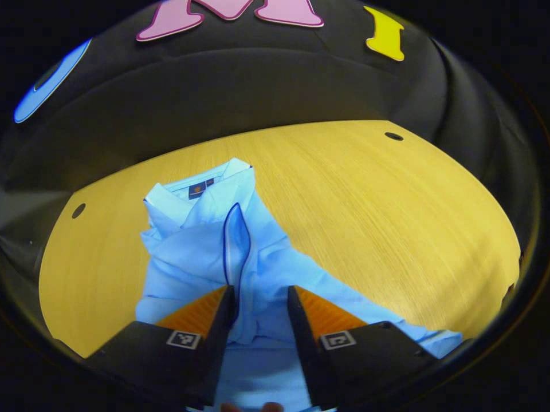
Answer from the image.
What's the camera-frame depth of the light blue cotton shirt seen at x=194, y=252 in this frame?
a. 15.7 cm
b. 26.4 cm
a
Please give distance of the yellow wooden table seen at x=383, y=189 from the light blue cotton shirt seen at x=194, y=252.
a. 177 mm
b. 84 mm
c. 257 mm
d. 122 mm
c
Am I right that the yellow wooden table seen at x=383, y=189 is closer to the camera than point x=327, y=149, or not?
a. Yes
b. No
a
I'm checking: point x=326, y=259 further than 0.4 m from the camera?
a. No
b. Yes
a
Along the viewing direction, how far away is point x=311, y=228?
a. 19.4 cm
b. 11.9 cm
a
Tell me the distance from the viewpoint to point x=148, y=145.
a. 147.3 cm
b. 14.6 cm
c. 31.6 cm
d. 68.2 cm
c
